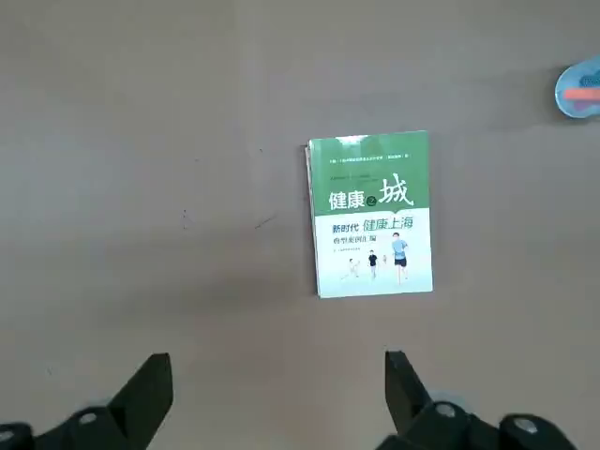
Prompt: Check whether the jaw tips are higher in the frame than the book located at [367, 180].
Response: No.

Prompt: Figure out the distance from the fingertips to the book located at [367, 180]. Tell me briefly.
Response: The fingertips are 412 millimetres from the book.

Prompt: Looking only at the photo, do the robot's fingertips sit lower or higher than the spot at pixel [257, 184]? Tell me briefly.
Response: In the photo, the robot's fingertips appear lower than the spot at pixel [257, 184].

